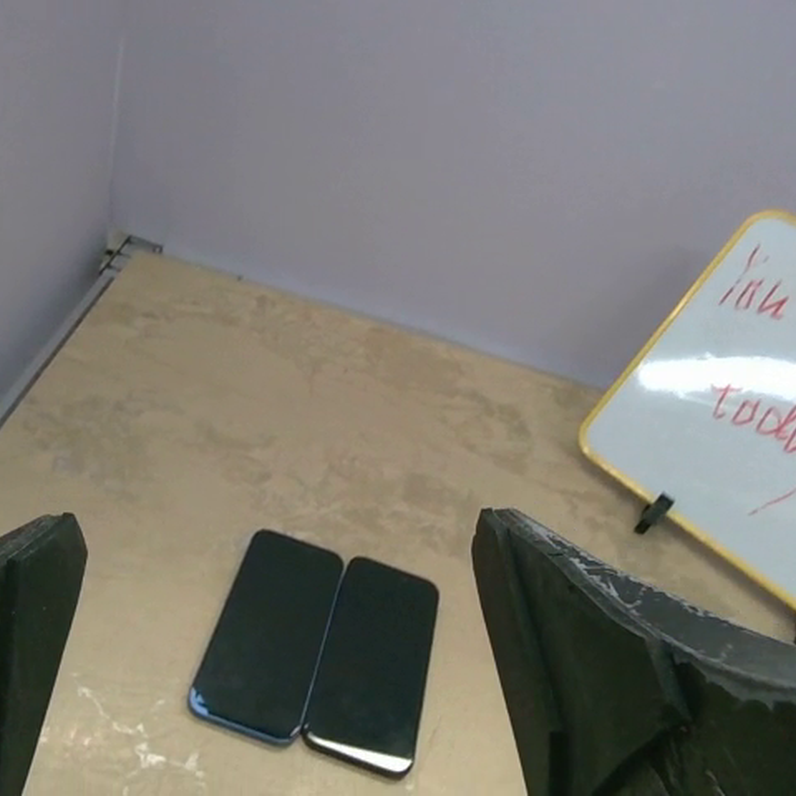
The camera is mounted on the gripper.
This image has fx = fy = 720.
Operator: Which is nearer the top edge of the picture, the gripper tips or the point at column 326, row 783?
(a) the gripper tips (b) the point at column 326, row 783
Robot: a
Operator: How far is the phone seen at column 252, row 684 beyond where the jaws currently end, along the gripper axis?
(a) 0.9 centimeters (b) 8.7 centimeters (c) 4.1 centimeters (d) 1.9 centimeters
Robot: b
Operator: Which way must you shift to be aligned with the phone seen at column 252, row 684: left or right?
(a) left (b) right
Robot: a
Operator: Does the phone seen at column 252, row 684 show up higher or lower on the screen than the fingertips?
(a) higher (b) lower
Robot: b
